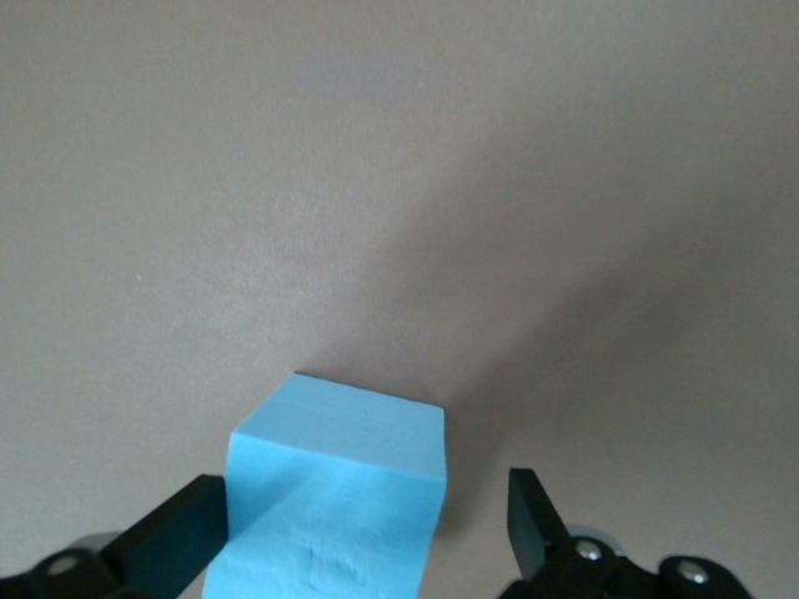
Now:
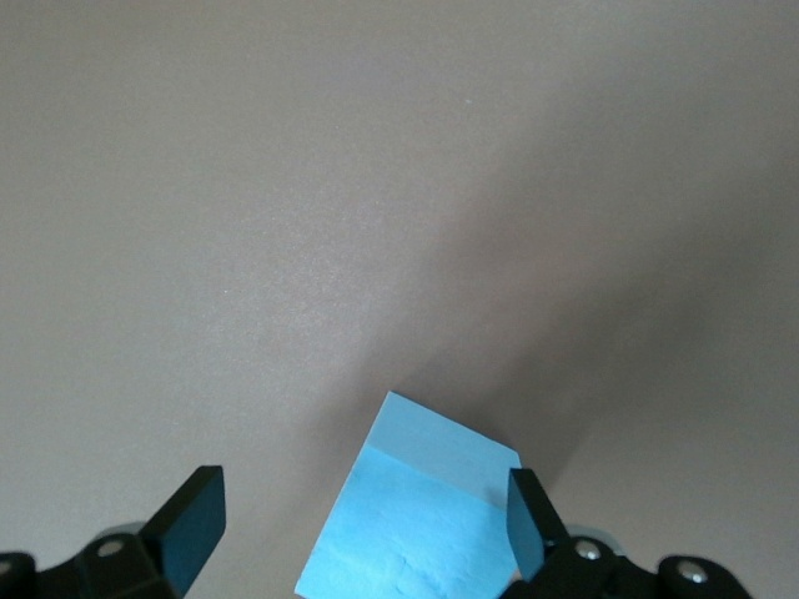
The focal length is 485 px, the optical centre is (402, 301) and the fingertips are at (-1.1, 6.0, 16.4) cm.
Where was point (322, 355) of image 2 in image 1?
[245, 354]
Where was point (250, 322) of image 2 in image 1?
[165, 313]
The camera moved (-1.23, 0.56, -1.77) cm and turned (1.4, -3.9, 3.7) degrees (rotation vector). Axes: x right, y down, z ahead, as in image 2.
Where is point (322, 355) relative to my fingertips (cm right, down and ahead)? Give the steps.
In image 1: (245, 354)
Lens distortion: small
Corrected for the turn = (245, 354) rotated by (-1.4, 3.9, -3.7) degrees = (284, 374)
Parallax in x = 284 − 322 = -38 px
Pixels from centre = 284 − 402 = -118 px
Depth = (focal length × move right − pixels from centre × move ahead) / parallax = (485 × (-1.23) − (-118) × (-1.77)) / (-38) = (-596.55 − 208.86) / (-38) = -805.41 / (-38) = 21.2 cm
Right of the camera = (x − centre x) × depth / focal length = (322 − 402) × 21.2 / 485 = -3.5 cm
Down from the camera = (y − centre y) × depth / focal length = (355 − 301) × 21.2 / 485 = 2.4 cm
From the fingertips = (right, down, depth) − fingertips = (-3.5, 2.4, 21.2) − (-1.1, 6.0, 16.4) = (-2.4, -3.6, 4.8) cm
Is that point where the fingertips would close? no
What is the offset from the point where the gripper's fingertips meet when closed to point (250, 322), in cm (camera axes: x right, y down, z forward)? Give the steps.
In image 1: (165, 313)
Lens distortion: small
Corrected for the turn = (165, 313) rotated by (-1.4, 3.9, -3.7) degrees = (206, 338)
Parallax in x = 206 − 250 = -44 px
Pixels from centre = 206 − 402 = -196 px
Depth = (focal length × move right − pixels from centre × move ahead) / parallax = (485 × (-1.23) − (-196) × (-1.77)) / (-44) = (-596.55 − 346.92) / (-44) = -943.47 / (-44) = 21.4 cm
Right of the camera = (x − centre x) × depth / focal length = (250 − 402) × 21.4 / 485 = -6.7 cm
Down from the camera = (y − centre y) × depth / focal length = (322 − 301) × 21.4 / 485 = 0.9 cm
From the fingertips = (right, down, depth) − fingertips = (-6.7, 0.9, 21.4) − (-1.1, 6.0, 16.4) = (-5.6, -5.1, 5.0) cm
Is that point where the fingertips would close? no
